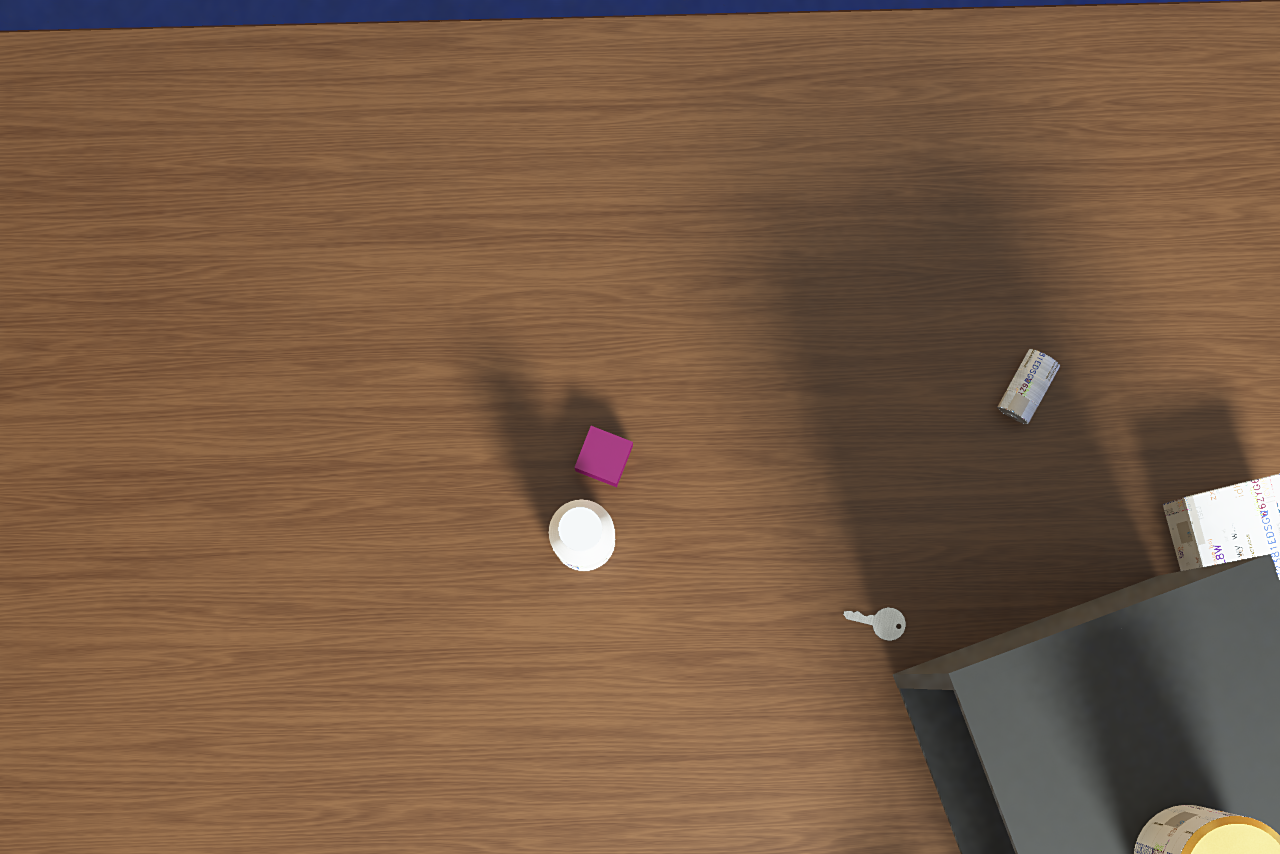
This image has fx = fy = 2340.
(1) Please estimate how far the cube at (603, 456) lies from the bottle at (582, 535).
Solution: I get 0.4 ft.
(2) Between the key at (881, 622) and the battery at (1028, 386), what's the distance?
Solution: About 0.7 ft.
(3) How far into the scene is the bottle at (582, 535), counting from the camera?
Solution: Maybe 5.3 ft.
